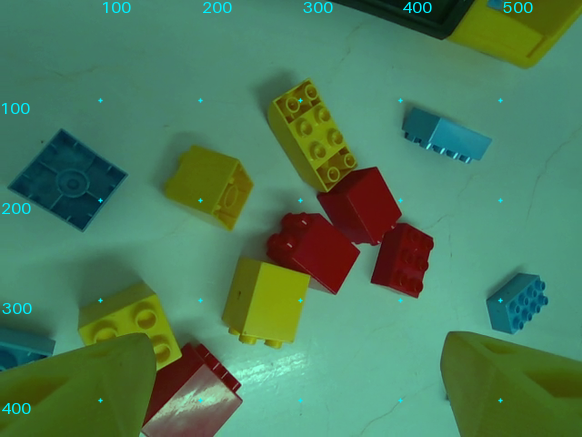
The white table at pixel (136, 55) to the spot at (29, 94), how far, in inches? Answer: 2.1
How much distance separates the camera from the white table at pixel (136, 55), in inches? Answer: 7.3
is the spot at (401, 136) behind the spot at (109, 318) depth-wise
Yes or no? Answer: yes
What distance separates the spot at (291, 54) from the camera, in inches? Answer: 9.1
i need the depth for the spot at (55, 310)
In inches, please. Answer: 6.5
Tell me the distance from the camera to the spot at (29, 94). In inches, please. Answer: 6.4
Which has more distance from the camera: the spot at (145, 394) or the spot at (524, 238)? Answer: spot at (524, 238)
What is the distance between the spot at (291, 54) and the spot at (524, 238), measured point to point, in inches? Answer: 12.1
